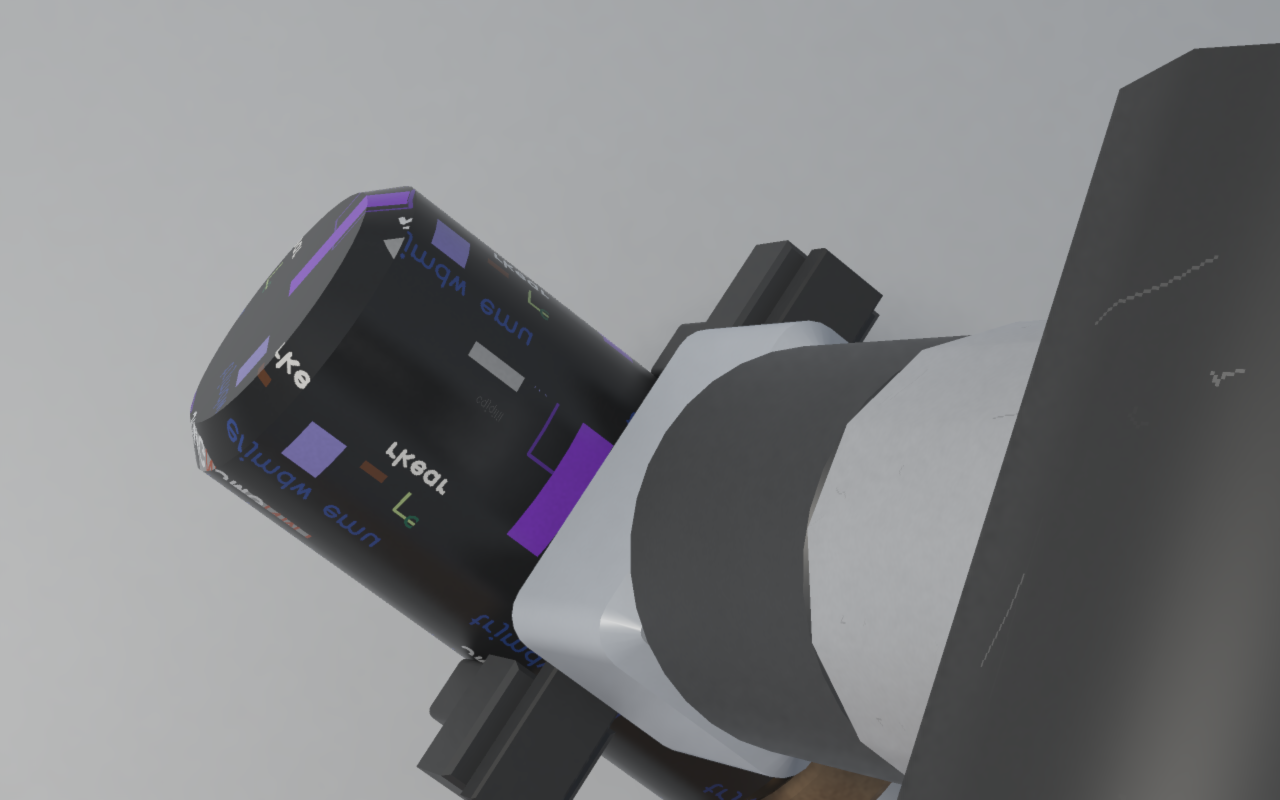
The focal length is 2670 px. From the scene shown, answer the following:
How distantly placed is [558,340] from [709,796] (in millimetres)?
89

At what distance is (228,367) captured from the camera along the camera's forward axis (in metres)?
0.469

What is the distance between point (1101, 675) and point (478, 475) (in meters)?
0.213

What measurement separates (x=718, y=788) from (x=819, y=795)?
0.060ft

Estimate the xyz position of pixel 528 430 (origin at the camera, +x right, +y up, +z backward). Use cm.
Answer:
(-1.9, -0.5, -45.3)

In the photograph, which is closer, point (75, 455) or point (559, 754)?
point (559, 754)

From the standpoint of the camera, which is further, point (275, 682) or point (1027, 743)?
point (275, 682)

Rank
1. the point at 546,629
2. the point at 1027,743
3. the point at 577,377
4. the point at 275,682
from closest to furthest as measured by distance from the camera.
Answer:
the point at 1027,743
the point at 546,629
the point at 577,377
the point at 275,682

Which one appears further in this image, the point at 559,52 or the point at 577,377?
the point at 559,52

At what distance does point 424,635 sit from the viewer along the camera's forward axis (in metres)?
0.619

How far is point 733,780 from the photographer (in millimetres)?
479

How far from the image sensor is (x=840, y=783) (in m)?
0.481

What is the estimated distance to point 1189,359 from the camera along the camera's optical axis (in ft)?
0.839

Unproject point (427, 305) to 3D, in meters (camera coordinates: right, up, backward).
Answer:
(-0.036, 0.016, -0.447)

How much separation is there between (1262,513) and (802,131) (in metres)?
0.405

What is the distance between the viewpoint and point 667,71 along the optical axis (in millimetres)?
645

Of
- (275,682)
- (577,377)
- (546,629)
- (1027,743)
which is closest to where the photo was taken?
(1027,743)

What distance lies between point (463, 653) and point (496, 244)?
179mm

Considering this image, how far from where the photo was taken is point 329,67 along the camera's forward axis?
2.113 feet

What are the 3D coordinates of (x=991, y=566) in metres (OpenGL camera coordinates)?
(0.036, -0.017, -0.272)

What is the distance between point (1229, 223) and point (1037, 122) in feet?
1.284

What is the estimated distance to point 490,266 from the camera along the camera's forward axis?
46.3 cm

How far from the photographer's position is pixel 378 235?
17.76 inches
